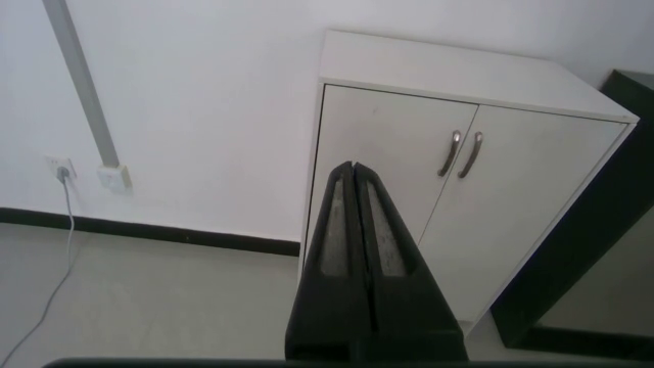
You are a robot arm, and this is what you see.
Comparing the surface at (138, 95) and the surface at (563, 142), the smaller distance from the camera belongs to the surface at (563, 142).
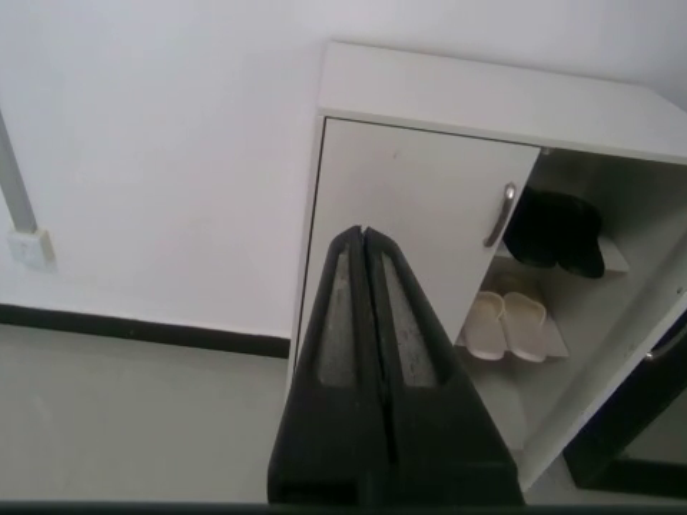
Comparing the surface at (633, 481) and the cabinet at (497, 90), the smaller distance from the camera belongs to the cabinet at (497, 90).
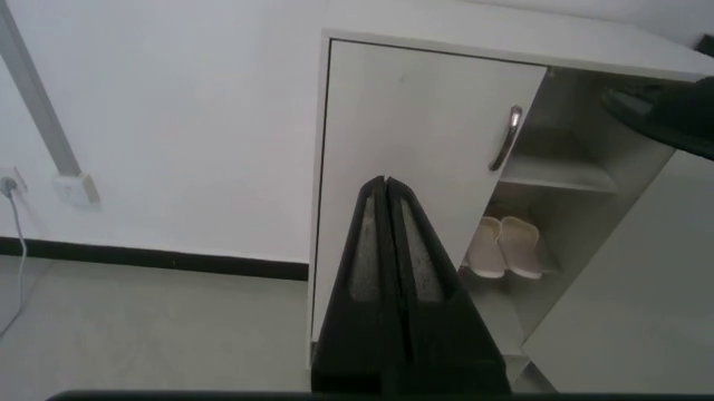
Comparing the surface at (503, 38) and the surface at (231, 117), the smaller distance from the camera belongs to the surface at (503, 38).
